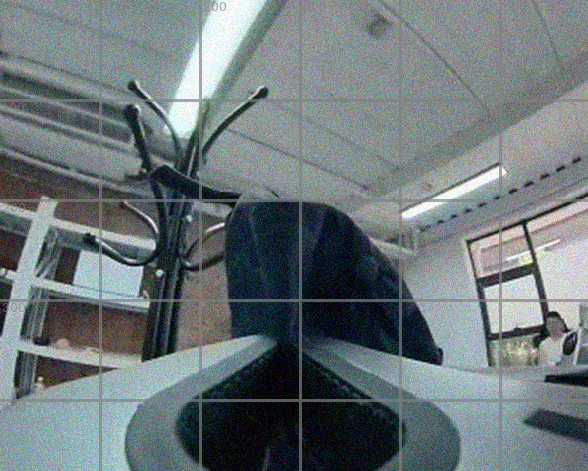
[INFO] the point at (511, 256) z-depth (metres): 3.47
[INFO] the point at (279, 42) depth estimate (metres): 1.44
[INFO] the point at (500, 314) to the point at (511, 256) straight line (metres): 0.85
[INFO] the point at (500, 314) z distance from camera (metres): 3.46
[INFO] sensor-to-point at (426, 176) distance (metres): 2.55
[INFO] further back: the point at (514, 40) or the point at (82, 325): point at (82, 325)
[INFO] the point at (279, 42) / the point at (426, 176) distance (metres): 1.89
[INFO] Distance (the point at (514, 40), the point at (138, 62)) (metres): 2.56
